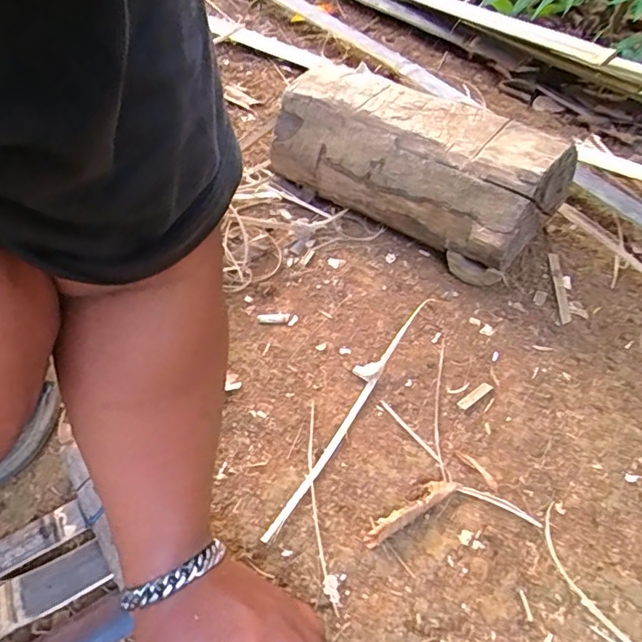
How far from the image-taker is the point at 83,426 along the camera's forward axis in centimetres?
27.4

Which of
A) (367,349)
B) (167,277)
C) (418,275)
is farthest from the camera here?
(418,275)

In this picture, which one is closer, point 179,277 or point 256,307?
point 179,277

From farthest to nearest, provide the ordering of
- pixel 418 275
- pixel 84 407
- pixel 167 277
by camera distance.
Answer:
pixel 418 275 → pixel 84 407 → pixel 167 277

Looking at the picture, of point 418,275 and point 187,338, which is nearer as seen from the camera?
point 187,338

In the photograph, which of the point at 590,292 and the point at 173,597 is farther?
the point at 590,292

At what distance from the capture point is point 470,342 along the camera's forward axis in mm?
501

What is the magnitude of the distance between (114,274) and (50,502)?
0.317m

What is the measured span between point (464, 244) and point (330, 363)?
6.79 inches

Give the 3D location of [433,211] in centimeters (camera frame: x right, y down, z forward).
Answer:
(10.9, -10.6, 51.0)

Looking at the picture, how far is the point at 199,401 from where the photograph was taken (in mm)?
282

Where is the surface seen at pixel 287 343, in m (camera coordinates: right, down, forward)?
(-0.032, 0.021, 0.507)

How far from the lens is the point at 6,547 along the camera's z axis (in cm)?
38.8

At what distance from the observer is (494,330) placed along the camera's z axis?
50.8cm

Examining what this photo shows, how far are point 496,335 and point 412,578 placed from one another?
0.773 ft

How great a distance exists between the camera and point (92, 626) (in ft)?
1.172

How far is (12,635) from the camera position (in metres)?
0.366

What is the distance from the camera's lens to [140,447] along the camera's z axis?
0.899 feet

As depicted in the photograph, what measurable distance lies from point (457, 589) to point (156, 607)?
8.04 inches

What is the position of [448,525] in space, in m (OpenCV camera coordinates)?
(0.096, 0.154, 0.399)

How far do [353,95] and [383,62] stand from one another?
0.980 ft

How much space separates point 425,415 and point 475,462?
2.23 inches

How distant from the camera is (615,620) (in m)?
0.353
